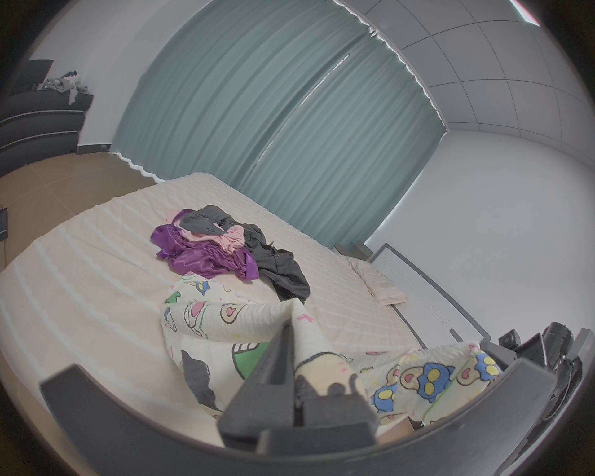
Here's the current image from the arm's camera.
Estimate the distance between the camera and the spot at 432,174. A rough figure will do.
1.6 m.
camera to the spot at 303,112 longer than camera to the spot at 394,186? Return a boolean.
False
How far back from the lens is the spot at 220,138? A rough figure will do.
I'd estimate 1.3 m.
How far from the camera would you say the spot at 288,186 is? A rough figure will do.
1.6 m or so.
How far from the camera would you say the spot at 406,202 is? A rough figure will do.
It's 1.8 m away.
